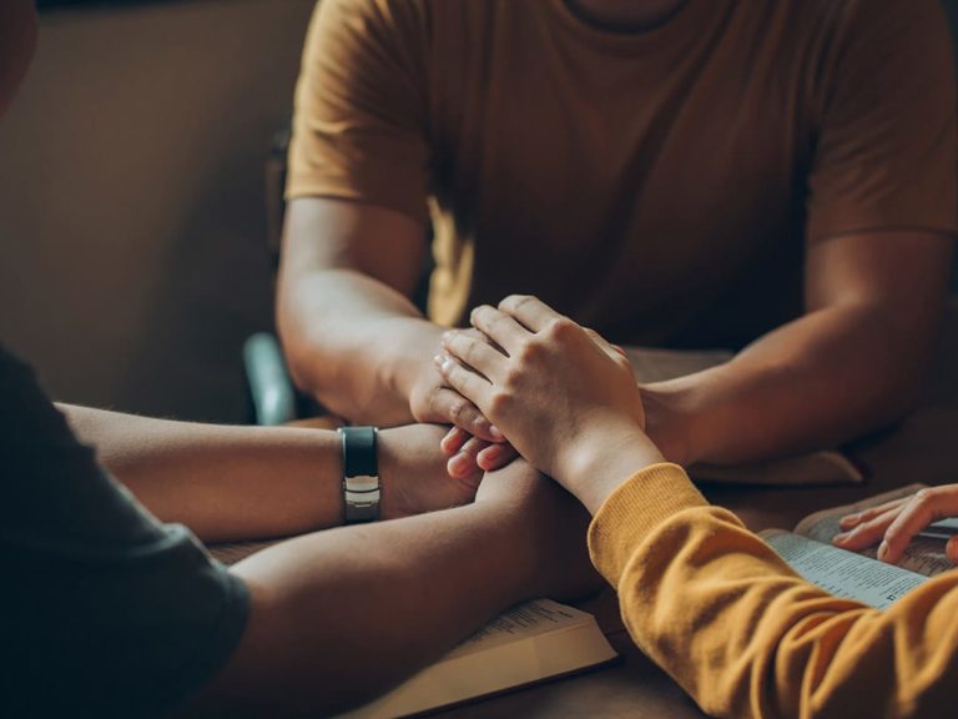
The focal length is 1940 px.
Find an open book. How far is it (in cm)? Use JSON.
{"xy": [746, 472], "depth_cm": 160.8}
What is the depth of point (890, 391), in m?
1.73
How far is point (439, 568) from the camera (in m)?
1.29
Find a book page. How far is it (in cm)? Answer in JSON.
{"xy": [843, 571], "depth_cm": 137.1}
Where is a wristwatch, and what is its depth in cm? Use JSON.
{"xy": [359, 474], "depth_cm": 148.6}
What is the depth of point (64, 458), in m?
1.11
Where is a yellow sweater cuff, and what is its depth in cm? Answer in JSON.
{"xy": [638, 514], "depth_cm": 127.8}
